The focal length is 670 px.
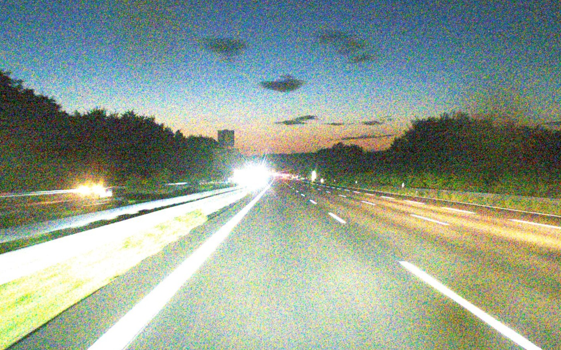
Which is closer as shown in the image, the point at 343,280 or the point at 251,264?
the point at 343,280

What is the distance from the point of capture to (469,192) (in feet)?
174

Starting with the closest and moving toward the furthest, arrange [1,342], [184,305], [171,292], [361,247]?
[1,342]
[184,305]
[171,292]
[361,247]

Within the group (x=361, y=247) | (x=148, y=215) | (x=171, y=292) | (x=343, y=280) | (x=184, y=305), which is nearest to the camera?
(x=184, y=305)

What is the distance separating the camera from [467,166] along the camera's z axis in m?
63.9

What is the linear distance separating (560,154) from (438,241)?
1894 inches

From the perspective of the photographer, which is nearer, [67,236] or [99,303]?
[99,303]

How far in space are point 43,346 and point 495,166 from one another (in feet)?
205

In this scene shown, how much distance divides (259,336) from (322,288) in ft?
10.1

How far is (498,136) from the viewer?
6993 centimetres

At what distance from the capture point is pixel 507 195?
4322 centimetres

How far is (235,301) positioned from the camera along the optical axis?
8.42 metres

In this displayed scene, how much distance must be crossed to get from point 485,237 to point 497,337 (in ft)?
40.2

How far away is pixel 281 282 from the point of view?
993cm

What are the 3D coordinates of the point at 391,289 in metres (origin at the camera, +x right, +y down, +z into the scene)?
(1.56, 1.55, 9.37)

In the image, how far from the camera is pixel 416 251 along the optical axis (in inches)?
582

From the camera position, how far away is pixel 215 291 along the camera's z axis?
30.0ft

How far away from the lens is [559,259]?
43.6 feet

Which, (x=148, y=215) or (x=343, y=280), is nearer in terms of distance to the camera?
(x=343, y=280)

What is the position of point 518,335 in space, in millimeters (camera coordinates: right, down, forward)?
(2393, 1544, 6695)

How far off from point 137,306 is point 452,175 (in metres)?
63.7

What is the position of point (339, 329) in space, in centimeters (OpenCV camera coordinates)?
(61, 152, 688)

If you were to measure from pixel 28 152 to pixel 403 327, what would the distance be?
2969 inches
